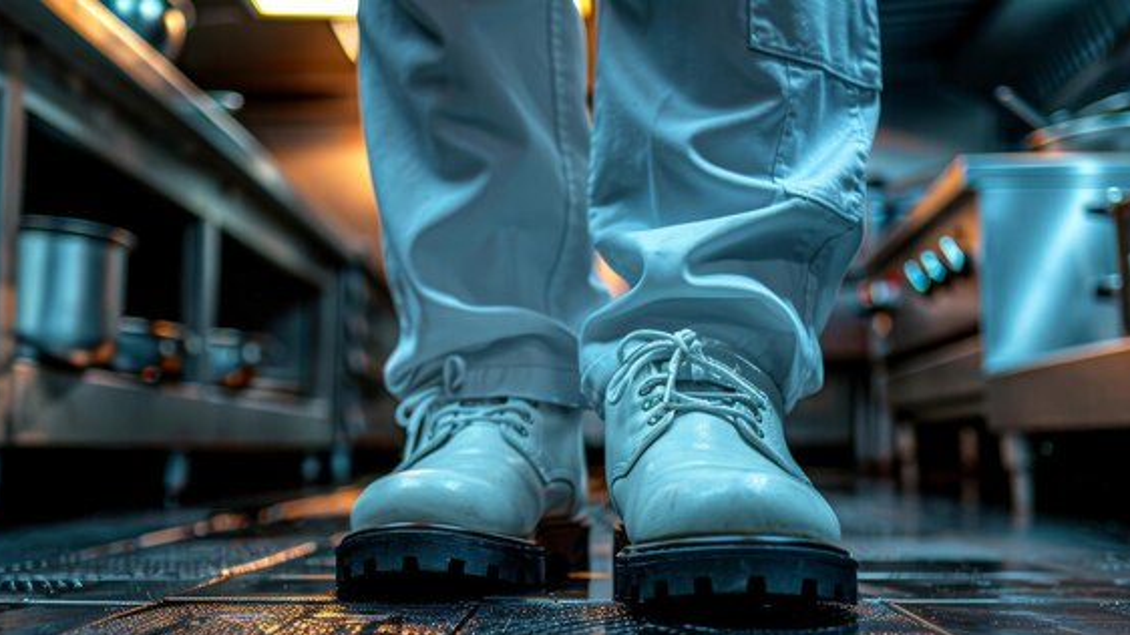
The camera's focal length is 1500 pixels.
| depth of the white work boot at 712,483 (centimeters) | 72 |
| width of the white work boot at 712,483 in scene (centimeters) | 10 |
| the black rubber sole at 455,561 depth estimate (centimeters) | 77 |
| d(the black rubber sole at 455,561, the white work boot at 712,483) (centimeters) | 14 |
